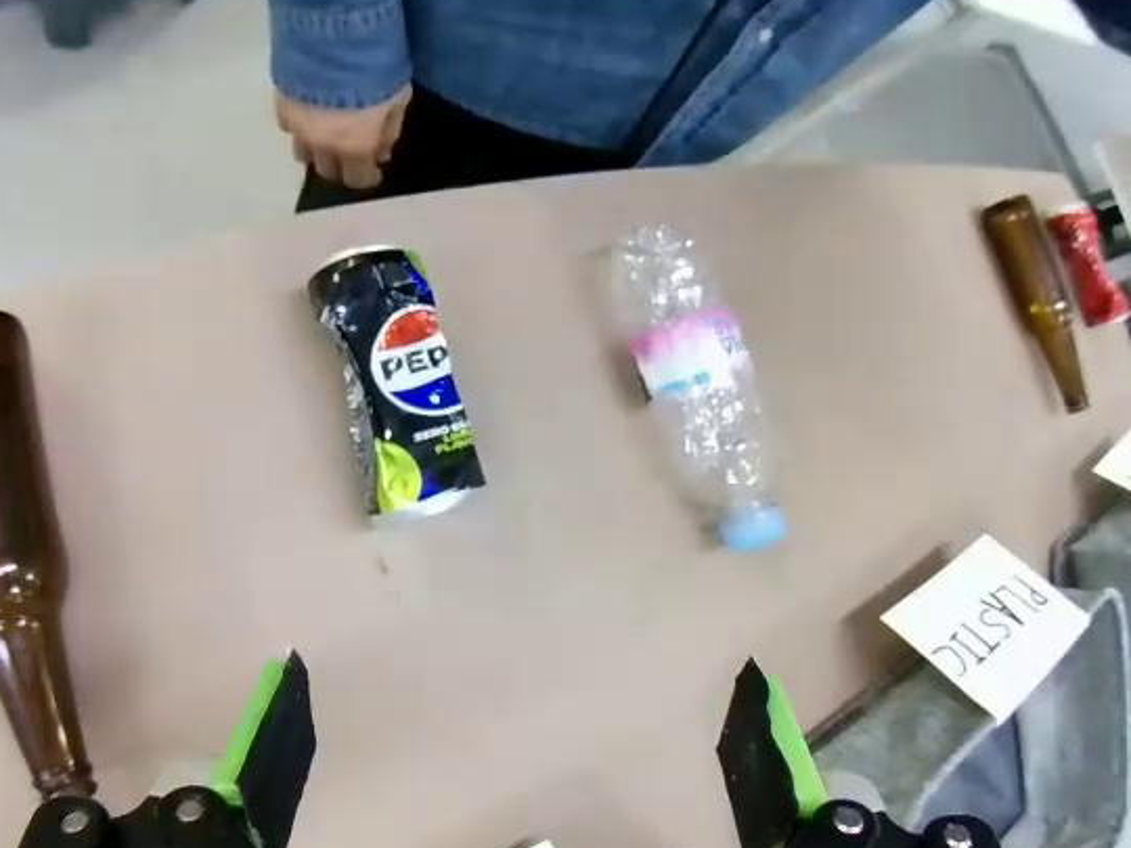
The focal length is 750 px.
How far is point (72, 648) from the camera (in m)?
0.293
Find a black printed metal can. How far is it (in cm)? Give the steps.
Pixel: (373, 302)
Edge pixels: (347, 393), (450, 365)
Span in the image = √((450 - 347)² + (393 - 365)²) = 107 px
True span ≈ 4.7 cm
Distance from the camera = focal length × true span / span in the image = 750 × 4.7 / 107 = 32.9 cm
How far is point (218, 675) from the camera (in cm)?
31.2
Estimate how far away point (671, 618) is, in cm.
39.0
